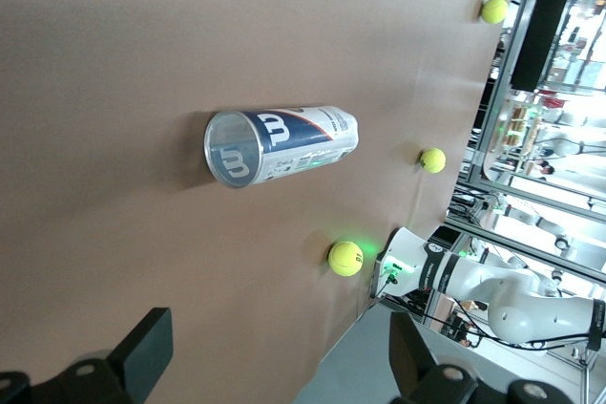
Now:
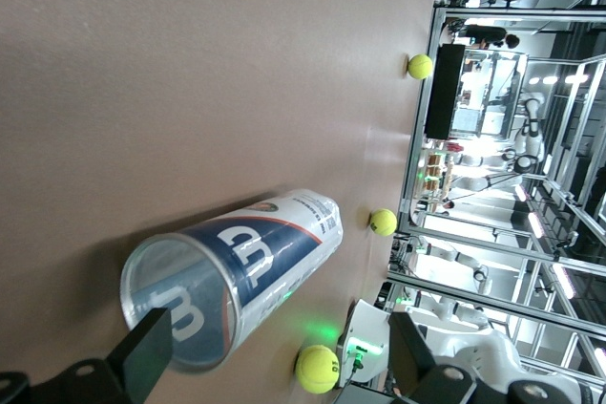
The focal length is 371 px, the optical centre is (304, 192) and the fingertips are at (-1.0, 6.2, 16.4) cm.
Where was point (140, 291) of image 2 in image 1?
[215, 145]
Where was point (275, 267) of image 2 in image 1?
[290, 141]
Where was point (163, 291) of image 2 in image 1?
[228, 150]
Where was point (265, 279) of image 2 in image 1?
[281, 145]
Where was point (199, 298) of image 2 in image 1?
[248, 159]
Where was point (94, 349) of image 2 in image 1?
[189, 172]
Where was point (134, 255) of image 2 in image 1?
[212, 122]
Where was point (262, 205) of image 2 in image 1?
[294, 109]
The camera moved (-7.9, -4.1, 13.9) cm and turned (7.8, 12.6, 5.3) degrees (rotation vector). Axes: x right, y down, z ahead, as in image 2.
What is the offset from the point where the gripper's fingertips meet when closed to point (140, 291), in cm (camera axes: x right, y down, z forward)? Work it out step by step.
Same point in image 1: (215, 145)
Lens distortion: small
With the camera's turn undone = (215, 145) rotated by (-7.8, -12.6, -5.3) degrees = (121, 207)
Shift in y = 207 - 291 = -84 px
Pixels from centre = 207 - 192 = 15 px
Depth = (focal length × move down - pixels from centre × move ahead) / shift = (371 × (-4.1) - 15 × 13.9) / (-84) = (-1521.1 - 208.5) / (-84) = -1729.6 / (-84) = 20.6 cm
Right of the camera = (x - centre x) × depth / focal length = (140 - 304) × 20.6 / 371 = -9.1 cm
Down from the camera = (y - centre y) × depth / focal length = (291 - 192) × 20.6 / 371 = 5.5 cm
Offset = (right, down, depth) - fingertips = (-9.1, 5.5, 20.6) - (-1.0, 6.2, 16.4) = (-8.1, -0.7, 4.2) cm
Would the fingertips close on that exact spot? no
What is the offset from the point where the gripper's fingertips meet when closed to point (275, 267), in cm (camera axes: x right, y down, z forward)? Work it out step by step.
Same point in image 1: (290, 141)
Lens distortion: small
With the camera's turn undone = (290, 141) rotated by (-7.8, -12.6, -5.3) degrees = (204, 196)
Shift in x = 204 - 275 = -71 px
Pixels from centre = 204 - 304 = -100 px
Depth = (focal length × move right - pixels from centre × move ahead) / shift = (371 × (-7.9) - (-100) × 13.9) / (-71) = (-2930.9 - (-1390)) / (-71) = -1540.9 / (-71) = 21.7 cm
Right of the camera = (x - centre x) × depth / focal length = (275 - 304) × 21.7 / 371 = -1.7 cm
Down from the camera = (y - centre y) × depth / focal length = (267 - 192) × 21.7 / 371 = 4.4 cm
Offset = (right, down, depth) - fingertips = (-1.7, 4.4, 21.7) - (-1.0, 6.2, 16.4) = (-0.7, -1.8, 5.3) cm
Would the fingertips close on that exact spot? no
